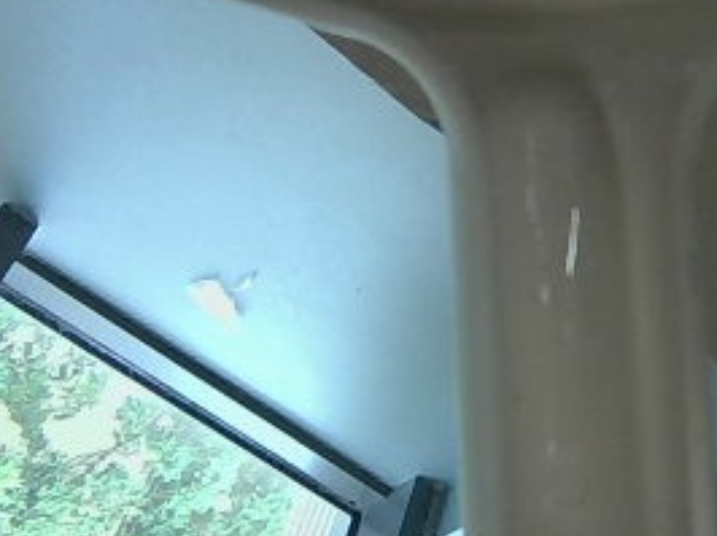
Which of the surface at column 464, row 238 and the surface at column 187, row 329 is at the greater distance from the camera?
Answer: surface at column 187, row 329
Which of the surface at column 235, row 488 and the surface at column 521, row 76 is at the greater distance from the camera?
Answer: surface at column 235, row 488
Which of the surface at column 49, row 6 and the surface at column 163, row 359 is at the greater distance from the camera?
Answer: surface at column 163, row 359
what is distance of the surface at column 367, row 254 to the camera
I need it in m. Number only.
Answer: 1.79
